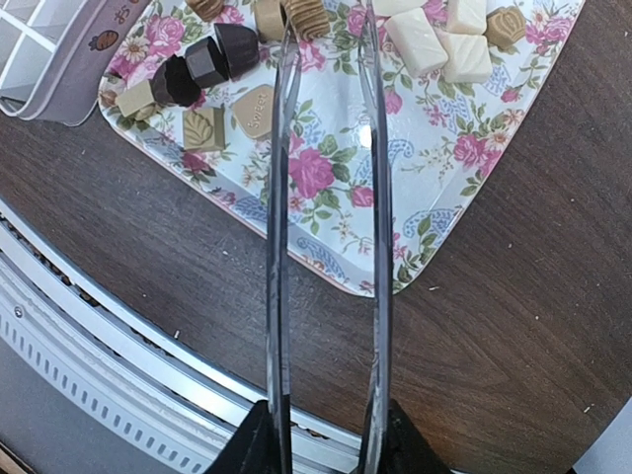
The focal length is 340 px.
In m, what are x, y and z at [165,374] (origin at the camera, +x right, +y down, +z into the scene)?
(-0.110, 0.099, 0.206)

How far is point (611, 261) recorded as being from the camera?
0.627 feet

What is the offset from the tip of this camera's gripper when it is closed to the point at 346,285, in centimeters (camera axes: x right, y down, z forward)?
(1.1, -2.8, 8.1)

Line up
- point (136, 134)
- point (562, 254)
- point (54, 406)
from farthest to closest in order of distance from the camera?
point (54, 406) → point (562, 254) → point (136, 134)

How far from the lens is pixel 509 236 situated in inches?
7.42

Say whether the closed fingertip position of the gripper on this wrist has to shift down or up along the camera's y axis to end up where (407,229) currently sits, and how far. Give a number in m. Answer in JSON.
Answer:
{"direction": "up", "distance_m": 0.057}

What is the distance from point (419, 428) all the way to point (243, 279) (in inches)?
6.64

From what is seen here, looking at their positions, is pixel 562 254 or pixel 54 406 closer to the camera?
pixel 562 254

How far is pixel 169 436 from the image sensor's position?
21.5cm

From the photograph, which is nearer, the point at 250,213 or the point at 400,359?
the point at 250,213

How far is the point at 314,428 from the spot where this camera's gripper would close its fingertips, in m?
0.148

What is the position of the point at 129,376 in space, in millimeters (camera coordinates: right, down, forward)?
(-143, 106, 207)

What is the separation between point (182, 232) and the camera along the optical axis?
7.44 inches

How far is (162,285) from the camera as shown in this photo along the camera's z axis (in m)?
0.195

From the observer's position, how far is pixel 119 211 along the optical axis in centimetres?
18.7

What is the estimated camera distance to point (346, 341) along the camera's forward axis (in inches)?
7.90

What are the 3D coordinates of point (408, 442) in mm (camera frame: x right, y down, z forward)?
(20, 49, 66)

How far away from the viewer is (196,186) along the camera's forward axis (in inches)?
6.50

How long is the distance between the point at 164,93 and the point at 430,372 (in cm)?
23.1

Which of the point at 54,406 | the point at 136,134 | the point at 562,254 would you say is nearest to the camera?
the point at 136,134

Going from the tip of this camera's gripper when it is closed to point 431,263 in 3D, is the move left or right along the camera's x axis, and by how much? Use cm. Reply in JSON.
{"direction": "right", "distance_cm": 6.4}

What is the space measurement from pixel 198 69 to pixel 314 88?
0.061 metres

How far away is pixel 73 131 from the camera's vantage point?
0.177 m

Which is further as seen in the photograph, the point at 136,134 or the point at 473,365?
the point at 473,365

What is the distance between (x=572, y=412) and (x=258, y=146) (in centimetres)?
34.0

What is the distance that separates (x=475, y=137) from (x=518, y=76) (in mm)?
52

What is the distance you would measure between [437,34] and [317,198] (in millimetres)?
118
